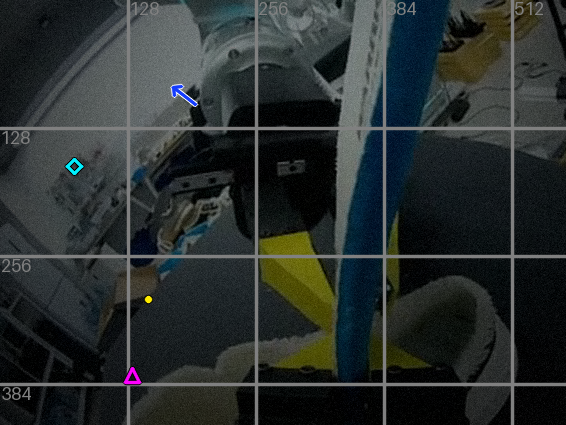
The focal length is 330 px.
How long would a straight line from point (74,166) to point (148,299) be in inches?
176.8
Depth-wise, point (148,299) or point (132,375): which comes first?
point (132,375)
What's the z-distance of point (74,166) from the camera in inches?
160.1
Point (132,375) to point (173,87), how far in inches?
171.1
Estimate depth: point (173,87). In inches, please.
163.0
